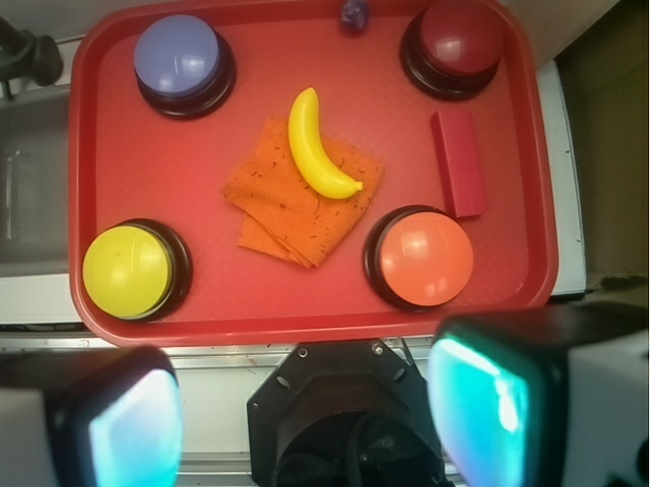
### What distance is there between the orange button located at (426, 259) and the lavender-blue button located at (180, 57) (centimeters)? Just the number.
24.8

### I wonder if the red tray located at (107, 152) is further away from the camera than the yellow button located at (127, 270). Return a boolean.
True

### Tell me how far it is between the red tray located at (107, 152) and the yellow button located at (127, 270). Measure in centimeters. Just the number.
11.7

### Tell me the distance from the camera to the red block located at (457, 163). Measure in centimeters. Just the number.
26.8

